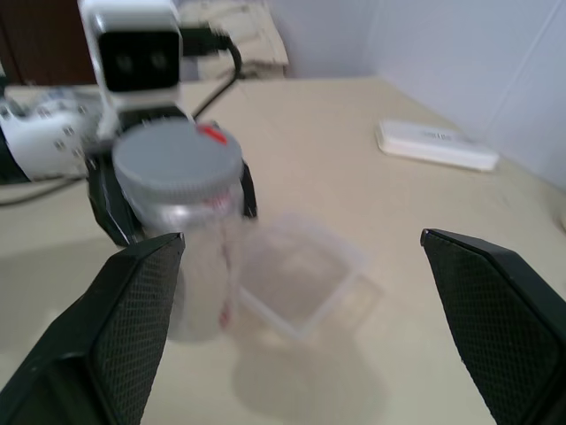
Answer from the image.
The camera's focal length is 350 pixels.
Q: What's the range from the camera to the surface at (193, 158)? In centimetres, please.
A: 13.5 centimetres
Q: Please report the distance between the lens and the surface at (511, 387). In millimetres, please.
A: 65 millimetres
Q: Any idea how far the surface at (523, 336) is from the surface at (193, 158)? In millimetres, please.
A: 114 millimetres
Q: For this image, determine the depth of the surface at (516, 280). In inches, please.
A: 2.6 inches
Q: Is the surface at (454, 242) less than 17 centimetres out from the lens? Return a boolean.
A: True
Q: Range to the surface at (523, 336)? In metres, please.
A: 0.062 metres
